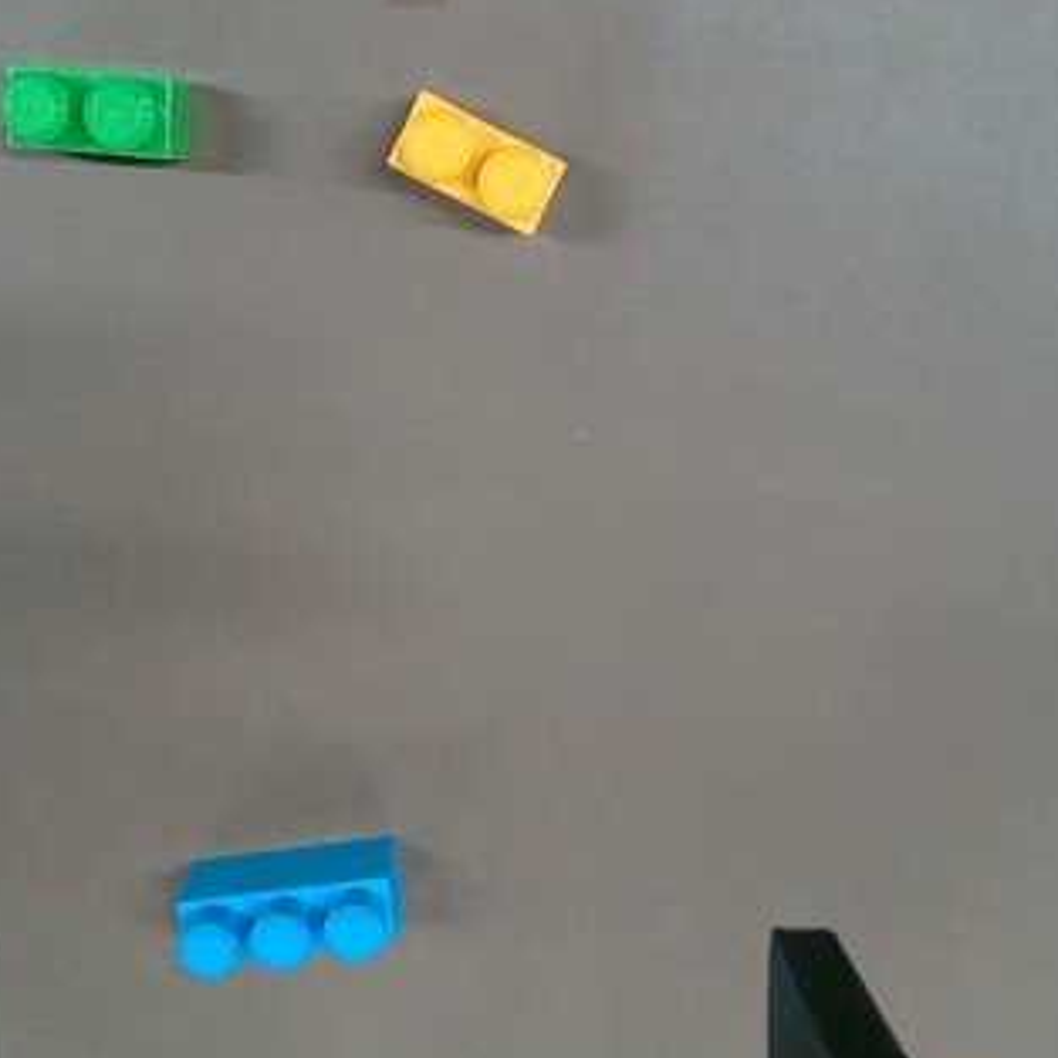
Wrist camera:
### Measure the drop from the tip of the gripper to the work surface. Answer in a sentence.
The tips are 404 mm up.

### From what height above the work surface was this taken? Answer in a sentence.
It's 550 mm up.

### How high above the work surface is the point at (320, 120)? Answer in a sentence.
Its height is 0 mm.

